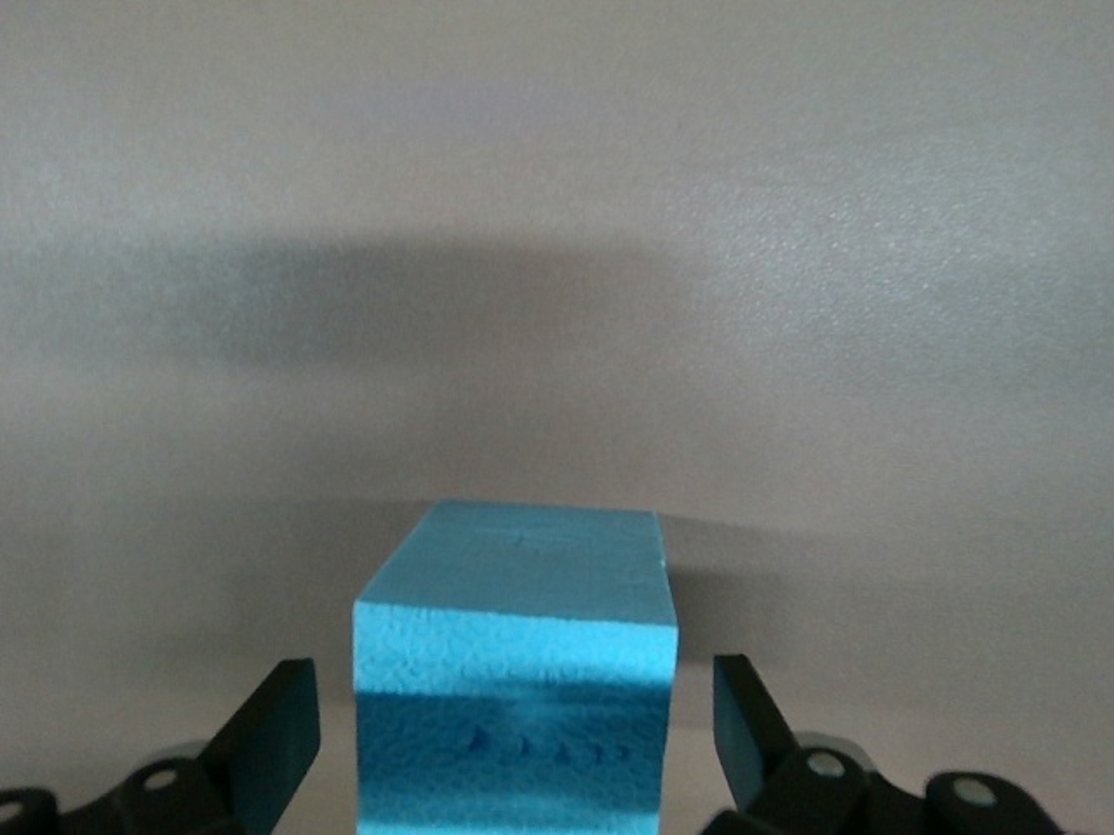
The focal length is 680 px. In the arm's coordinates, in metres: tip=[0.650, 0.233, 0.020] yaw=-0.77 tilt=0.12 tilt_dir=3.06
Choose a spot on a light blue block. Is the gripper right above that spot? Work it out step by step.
Light blue block: at (517, 688)
Spot straight below the gripper: (516, 665)
Error right in the picture ≈ 0.006 m
Error up in the picture ≈ 0.018 m, after correcting for the viewing angle (in raw pixels, the point is below the landing spot)
Picture right, in the arm's axes = (cos(yaw), sin(yaw)) = (cos(-0.77), sin(-0.77)) = (0.718, -0.696)
Picture up, in the arm's axes = (-sin(yaw), cos(yaw)) = (0.696, 0.718)
Move = error right × picture right + error up × picture up = 0.006 × (0.718, -0.696) + 0.018 × (0.696, 0.718) = (0.017, 0.009) m
Target = tip + move = (0.650, 0.233) + (0.017, 0.009) = (0.667, 0.242) m
Distance to move = √(0.017² + 0.009²) = 0.019 m
Lined up (within 0.02 m)? 0.019 < 0.02, so yes
